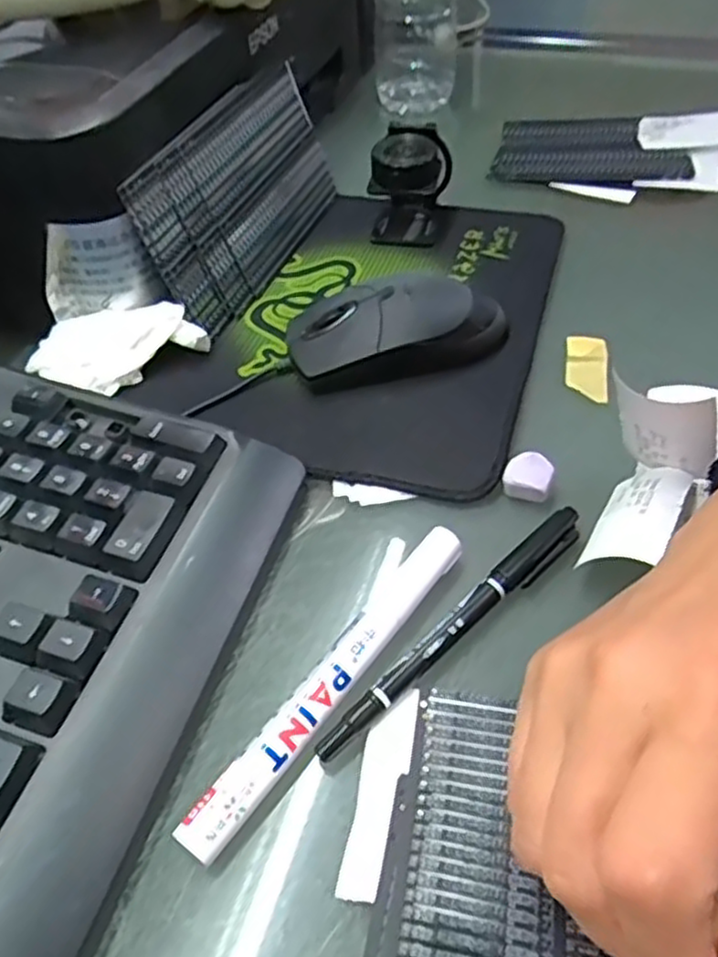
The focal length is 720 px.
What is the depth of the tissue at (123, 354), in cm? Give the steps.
Edges: (26, 373), (204, 329)
True size across the line of sight ≈ 9.4 cm
Size in pixels = sqrt((204 - 26)^2 + (373 - 329)^2) = 183 px
Depth = focal length * true size / size in pixels = 720 * 9.4 / 183 = 37.0 cm
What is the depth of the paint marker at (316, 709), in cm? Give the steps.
Edges: (450, 530), (189, 851)
True size across the line of sight ≈ 14.6 cm
Size in pixels = sqrt((450 - 189)^2 + (851 - 530)^2) = 414 px
Depth = focal length * true size / size in pixels = 720 * 14.6 / 414 = 25.4 cm
